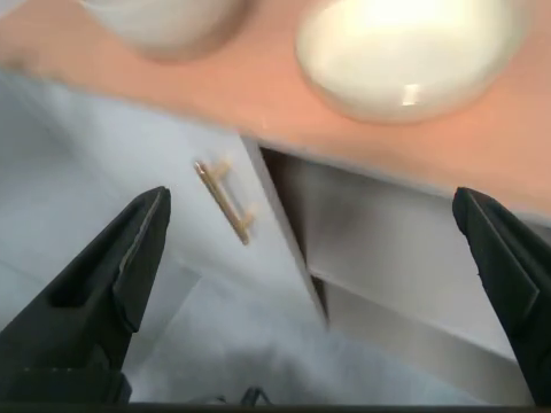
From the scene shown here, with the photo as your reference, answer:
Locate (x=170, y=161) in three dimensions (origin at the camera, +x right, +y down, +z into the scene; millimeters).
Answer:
(-121, -53, 438)

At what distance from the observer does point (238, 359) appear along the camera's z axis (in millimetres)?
952

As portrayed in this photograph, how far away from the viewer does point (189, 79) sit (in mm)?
298

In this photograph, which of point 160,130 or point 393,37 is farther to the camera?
point 160,130

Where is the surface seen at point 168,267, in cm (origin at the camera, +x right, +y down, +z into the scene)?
(-27.5, 15.7, 97.3)

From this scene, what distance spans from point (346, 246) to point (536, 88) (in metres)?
0.406

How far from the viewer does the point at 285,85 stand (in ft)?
0.893

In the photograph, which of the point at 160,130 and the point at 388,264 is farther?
the point at 388,264

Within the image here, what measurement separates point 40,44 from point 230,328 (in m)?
0.791

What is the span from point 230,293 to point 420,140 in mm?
901

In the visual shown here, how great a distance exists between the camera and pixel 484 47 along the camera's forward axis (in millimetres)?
251

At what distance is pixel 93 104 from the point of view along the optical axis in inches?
16.02

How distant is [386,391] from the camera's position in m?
0.832

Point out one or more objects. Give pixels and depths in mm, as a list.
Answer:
- dish (409, 52): 273 mm
- bowl (162, 23): 265 mm

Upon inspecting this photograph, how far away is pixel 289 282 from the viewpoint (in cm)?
63.1

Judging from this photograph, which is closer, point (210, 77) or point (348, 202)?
point (210, 77)

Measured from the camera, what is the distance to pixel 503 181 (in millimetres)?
194

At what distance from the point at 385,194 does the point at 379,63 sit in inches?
15.64
